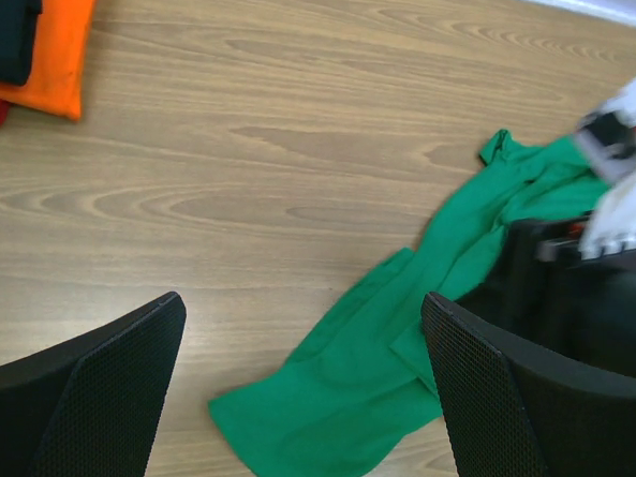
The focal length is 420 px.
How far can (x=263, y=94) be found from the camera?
0.392 meters

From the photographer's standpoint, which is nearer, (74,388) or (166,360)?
(74,388)

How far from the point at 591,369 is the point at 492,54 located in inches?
19.51

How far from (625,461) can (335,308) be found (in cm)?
29.4

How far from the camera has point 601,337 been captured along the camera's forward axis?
0.180 metres

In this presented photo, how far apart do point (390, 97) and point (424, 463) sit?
340 millimetres

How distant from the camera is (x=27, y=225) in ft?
1.007

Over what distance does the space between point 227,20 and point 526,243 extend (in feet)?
1.150

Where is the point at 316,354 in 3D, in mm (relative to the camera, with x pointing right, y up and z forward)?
(-1, -90, 324)

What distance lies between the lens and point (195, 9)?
401 millimetres

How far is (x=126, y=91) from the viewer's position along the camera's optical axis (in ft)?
1.176

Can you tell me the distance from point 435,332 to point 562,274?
0.094 metres

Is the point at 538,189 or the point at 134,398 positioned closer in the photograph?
the point at 134,398

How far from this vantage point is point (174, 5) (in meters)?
0.396

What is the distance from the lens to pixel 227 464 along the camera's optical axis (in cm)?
29.3

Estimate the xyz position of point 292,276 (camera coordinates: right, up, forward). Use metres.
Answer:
(-0.021, -0.031, 0.348)

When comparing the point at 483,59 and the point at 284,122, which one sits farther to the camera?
the point at 483,59

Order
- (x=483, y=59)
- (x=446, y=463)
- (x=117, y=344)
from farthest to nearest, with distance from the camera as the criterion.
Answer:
(x=483, y=59), (x=446, y=463), (x=117, y=344)

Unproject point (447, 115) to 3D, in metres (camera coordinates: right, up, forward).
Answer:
(0.136, 0.129, 0.443)

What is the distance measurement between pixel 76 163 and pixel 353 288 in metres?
0.243

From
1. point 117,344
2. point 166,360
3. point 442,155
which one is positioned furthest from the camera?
point 442,155

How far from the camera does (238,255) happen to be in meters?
0.341

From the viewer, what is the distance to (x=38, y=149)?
32.5 cm
